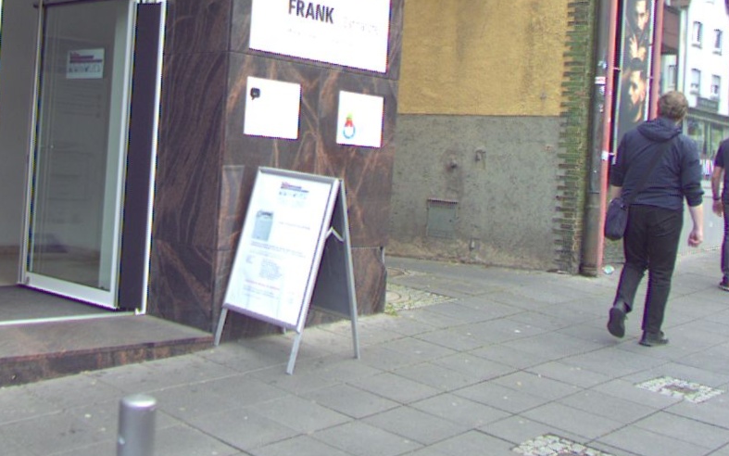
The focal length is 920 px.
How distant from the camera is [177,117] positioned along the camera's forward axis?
593 centimetres

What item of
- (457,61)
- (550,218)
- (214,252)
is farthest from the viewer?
(457,61)

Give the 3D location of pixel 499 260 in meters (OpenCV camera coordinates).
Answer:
(1.31, 0.31, 10.04)

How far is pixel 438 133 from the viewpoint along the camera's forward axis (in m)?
10.5

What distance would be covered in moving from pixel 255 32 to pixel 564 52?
4.60m

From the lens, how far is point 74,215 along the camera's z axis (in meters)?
8.67

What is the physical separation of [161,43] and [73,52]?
3.34 m

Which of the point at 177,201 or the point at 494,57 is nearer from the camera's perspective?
the point at 177,201

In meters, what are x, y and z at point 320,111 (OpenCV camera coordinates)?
(-0.31, -0.76, 6.32)

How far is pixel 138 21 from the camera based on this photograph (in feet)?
19.5

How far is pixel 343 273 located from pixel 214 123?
1495 millimetres

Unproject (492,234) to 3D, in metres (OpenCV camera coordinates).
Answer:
(1.26, 0.05, 10.09)

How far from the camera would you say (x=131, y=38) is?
599 cm

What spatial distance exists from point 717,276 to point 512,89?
2557 mm

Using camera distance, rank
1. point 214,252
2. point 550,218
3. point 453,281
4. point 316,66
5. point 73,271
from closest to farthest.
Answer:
1. point 214,252
2. point 316,66
3. point 73,271
4. point 453,281
5. point 550,218

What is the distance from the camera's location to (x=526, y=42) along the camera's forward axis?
985 centimetres

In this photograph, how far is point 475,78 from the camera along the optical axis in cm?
1021

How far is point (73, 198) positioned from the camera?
8.76 metres

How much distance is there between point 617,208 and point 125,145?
3533 millimetres

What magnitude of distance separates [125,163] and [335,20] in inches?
68.5

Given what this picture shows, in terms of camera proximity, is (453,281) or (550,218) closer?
(453,281)

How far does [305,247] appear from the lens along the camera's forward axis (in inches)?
218
